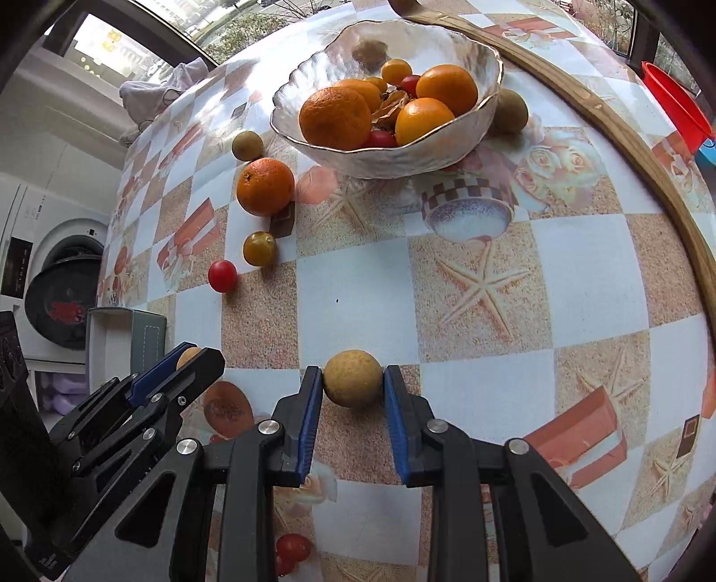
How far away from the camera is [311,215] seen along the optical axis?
0.528ft

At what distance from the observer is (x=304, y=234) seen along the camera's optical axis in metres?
0.160

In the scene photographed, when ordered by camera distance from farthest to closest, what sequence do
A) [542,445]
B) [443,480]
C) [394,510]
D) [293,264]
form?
[293,264] > [394,510] > [542,445] > [443,480]

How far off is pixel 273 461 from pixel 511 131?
7.55 inches

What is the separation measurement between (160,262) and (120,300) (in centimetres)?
12.4

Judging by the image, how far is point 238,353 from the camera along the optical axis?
16.8 cm

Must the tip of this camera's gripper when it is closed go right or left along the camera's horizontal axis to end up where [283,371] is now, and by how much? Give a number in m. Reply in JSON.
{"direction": "left", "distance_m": 0.040}

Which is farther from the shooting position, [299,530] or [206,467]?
[299,530]

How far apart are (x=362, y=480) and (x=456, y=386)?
2.78 inches

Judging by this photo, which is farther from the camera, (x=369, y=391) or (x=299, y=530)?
(x=299, y=530)

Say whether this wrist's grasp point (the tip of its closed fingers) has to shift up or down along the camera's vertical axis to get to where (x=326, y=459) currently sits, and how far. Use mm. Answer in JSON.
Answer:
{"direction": "down", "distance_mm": 48}

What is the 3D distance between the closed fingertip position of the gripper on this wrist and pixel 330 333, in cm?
3.0

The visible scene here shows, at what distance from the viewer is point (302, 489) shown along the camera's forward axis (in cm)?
13.8

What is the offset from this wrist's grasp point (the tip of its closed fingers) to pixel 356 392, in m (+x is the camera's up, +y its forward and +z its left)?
(0.000, -0.017, -0.001)

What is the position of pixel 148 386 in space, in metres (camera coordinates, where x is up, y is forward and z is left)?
(-0.048, 0.128, 0.122)

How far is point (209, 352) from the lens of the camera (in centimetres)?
13.9

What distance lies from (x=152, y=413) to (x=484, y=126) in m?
0.197

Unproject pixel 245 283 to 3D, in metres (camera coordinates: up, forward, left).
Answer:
(0.015, 0.174, 0.071)

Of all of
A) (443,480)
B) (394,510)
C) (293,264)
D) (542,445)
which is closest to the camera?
(443,480)

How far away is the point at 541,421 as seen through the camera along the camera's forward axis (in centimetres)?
9.7

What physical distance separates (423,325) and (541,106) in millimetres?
167

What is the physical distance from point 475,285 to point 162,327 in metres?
0.245

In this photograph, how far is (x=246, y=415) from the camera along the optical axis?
16.0 centimetres

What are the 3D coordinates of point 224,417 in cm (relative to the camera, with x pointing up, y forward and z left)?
(-7.8, 16.7, 8.9)

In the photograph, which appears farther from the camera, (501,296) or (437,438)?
(501,296)

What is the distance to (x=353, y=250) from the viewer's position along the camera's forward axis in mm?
146

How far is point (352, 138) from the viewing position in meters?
0.110
